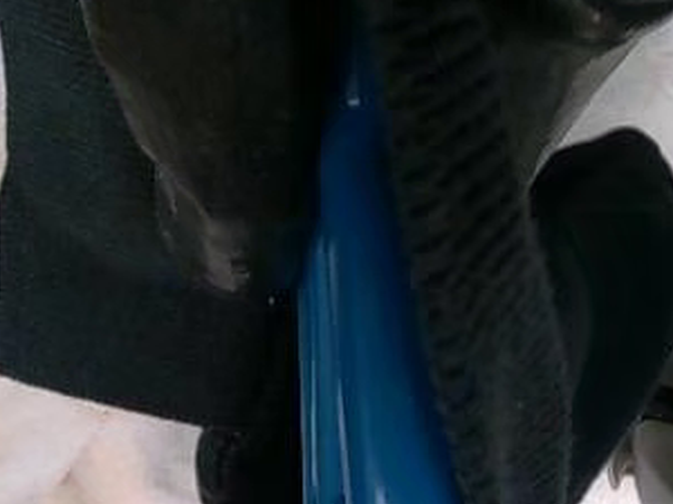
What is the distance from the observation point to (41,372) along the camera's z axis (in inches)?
5.37

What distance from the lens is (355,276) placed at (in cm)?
6.2

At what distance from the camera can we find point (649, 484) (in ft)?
1.266

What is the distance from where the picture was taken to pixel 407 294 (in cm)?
6.1

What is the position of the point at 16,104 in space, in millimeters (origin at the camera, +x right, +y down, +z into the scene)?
(-41, -19, 112)

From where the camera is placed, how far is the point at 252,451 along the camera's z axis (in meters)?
0.136

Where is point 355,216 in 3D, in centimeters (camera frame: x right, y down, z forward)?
(0.1, -0.2, 6.3)

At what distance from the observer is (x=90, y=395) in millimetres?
136

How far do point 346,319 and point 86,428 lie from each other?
850mm

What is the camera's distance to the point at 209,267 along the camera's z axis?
8.7 cm

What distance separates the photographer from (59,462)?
0.868m

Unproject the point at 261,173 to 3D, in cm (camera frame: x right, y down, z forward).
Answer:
(-0.6, -0.6, 6.8)

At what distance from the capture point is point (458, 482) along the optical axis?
60mm
